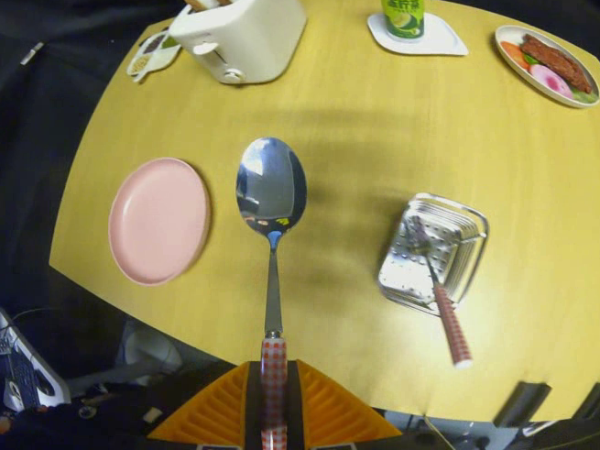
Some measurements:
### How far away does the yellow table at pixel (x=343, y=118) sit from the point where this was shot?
About 38 centimeters

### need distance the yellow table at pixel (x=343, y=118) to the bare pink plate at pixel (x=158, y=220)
About 32 centimeters

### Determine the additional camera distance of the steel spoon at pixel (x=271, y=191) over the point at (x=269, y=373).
About 5 centimeters

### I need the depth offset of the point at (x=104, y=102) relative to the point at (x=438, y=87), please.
About 24 centimeters

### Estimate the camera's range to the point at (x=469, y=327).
About 28 centimeters

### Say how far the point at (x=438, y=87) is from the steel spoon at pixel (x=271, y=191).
About 34 centimeters

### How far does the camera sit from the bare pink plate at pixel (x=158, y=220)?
About 44 centimeters

